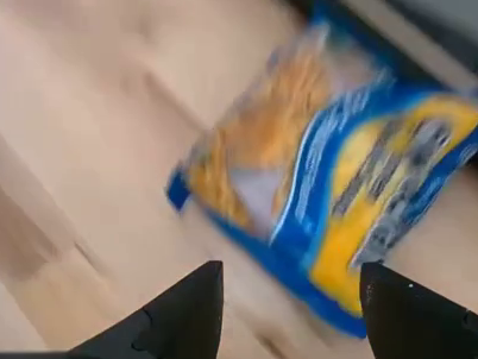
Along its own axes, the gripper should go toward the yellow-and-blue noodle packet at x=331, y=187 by 23 mm to the right and 3 mm up.
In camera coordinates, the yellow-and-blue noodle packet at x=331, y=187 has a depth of 179 mm.
